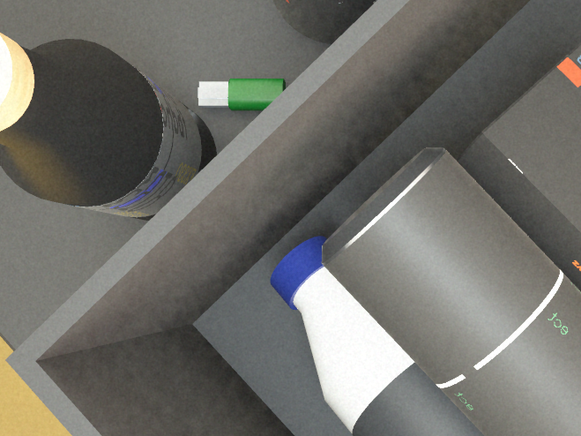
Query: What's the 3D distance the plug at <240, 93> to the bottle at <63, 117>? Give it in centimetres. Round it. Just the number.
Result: 18
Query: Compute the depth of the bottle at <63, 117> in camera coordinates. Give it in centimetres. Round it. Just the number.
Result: 33
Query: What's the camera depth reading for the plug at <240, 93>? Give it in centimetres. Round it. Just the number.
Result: 50
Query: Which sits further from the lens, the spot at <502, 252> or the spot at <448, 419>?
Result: spot at <448, 419>
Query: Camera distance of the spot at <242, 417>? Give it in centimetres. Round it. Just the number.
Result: 45
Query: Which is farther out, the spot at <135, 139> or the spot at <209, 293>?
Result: spot at <209, 293>
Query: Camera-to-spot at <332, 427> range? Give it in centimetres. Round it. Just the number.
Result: 50
